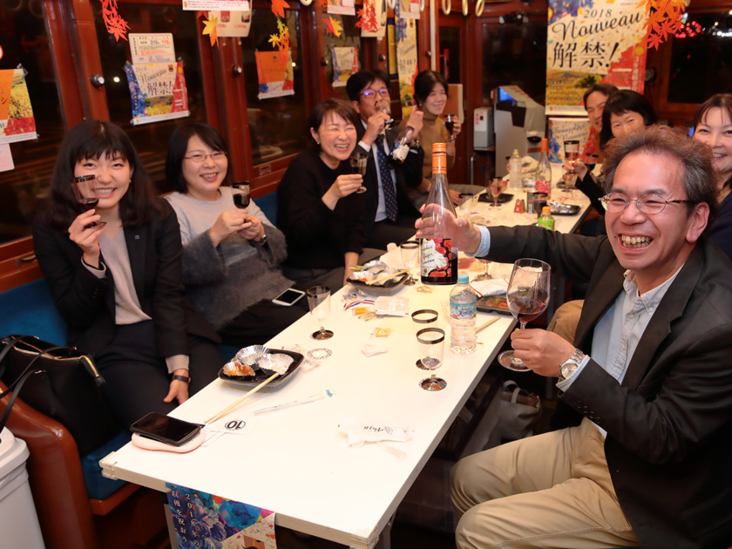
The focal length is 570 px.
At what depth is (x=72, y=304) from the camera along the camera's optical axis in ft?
6.98

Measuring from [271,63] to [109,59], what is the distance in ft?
3.94

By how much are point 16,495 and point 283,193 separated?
6.33 feet

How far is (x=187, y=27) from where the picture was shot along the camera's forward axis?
122 inches

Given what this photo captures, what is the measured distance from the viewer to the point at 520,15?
6051 mm

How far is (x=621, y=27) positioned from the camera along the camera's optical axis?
498 cm

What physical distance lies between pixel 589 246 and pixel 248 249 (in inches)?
62.9

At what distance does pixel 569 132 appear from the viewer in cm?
538

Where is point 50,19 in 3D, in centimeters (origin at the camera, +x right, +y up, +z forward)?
(-134, 108, 243)

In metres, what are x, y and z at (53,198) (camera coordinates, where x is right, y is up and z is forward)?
(-1.18, 0.29, 2.16)

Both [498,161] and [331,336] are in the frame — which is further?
[498,161]

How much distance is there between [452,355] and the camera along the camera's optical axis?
183 centimetres

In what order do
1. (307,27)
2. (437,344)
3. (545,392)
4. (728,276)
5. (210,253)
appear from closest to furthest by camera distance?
(728,276) → (437,344) → (210,253) → (545,392) → (307,27)

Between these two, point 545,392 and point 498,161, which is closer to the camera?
point 545,392

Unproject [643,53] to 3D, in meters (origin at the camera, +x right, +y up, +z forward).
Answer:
(2.40, 1.91, 4.95)

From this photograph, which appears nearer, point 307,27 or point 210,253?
point 210,253

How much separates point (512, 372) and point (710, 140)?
150 cm

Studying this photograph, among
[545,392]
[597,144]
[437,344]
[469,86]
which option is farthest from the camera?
[469,86]

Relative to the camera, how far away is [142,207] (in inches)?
91.7

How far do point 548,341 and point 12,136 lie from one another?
219 centimetres

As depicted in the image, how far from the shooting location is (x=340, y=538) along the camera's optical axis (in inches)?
45.8

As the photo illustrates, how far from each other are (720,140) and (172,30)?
2.65 meters

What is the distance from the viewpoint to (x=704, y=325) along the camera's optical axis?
1.28m
